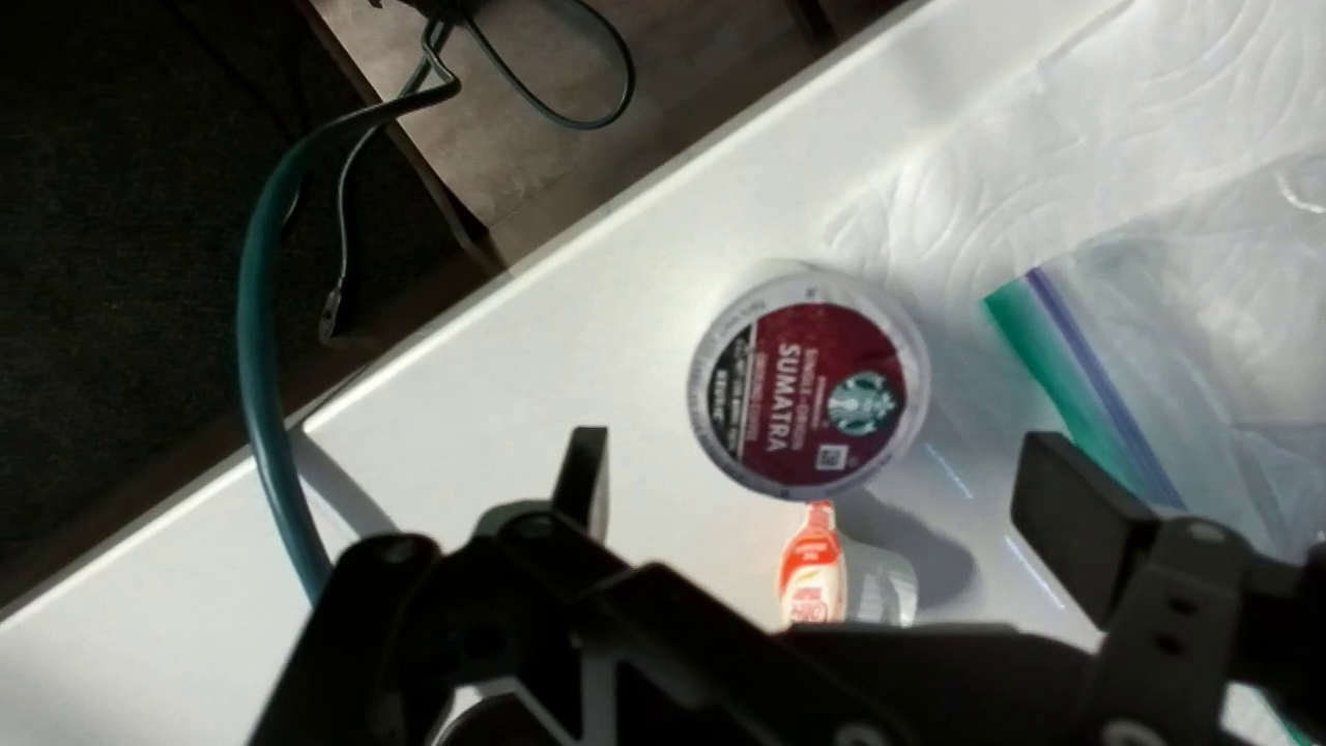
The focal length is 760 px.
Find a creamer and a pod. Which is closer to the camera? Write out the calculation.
Creamer: pixel (813, 574), depth ≈ 20.3 cm
Pod: pixel (811, 386), depth ≈ 15.6 cm
Depths: 15.6 < 20.3
Closer: pod
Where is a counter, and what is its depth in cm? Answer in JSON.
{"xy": [580, 353], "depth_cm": 19.7}
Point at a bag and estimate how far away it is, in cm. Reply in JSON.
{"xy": [1212, 342], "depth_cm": 19.9}
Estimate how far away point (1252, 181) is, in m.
0.185
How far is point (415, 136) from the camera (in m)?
1.011
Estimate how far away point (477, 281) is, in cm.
101.6
